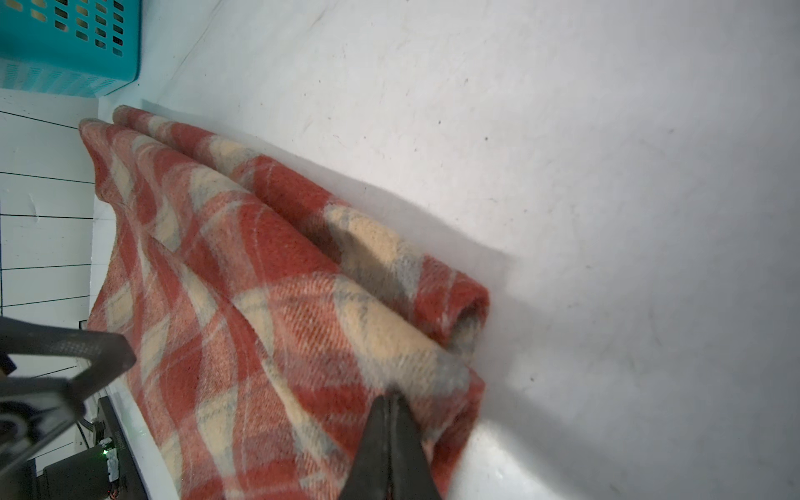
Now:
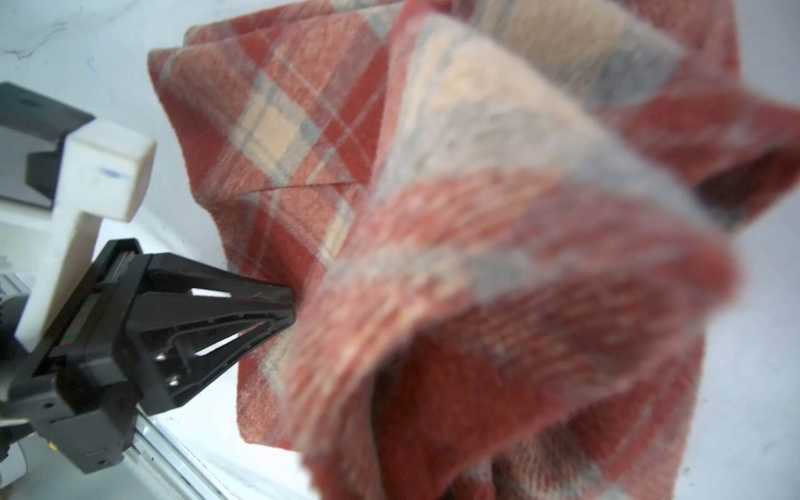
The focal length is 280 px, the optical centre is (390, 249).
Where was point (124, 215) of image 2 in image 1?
moved
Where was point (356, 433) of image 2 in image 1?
moved
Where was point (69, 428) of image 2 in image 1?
out of view
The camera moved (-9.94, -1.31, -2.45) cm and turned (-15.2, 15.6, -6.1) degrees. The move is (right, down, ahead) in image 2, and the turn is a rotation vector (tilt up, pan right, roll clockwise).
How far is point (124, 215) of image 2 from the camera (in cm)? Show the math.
Same point in image 1: it moved, so can't triangulate
Estimated depth ≈ 11.7 cm
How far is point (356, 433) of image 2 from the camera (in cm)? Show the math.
Same point in image 1: it moved, so can't triangulate
Estimated depth ≈ 5.9 cm
